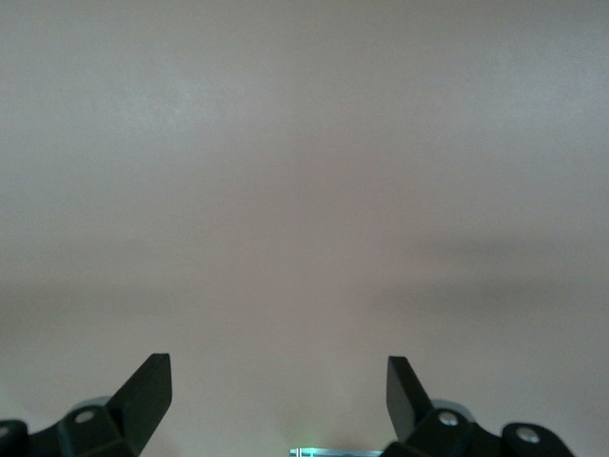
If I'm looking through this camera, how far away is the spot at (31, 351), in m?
The camera is 0.663 m from the spot at (31, 351).
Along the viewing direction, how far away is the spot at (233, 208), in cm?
The camera is 58.8 cm from the spot at (233, 208).
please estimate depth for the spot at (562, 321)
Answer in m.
About 0.594 m.
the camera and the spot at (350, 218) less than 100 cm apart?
Yes
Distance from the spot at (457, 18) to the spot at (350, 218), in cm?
32.0 cm or so.
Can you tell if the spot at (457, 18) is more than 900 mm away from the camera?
No
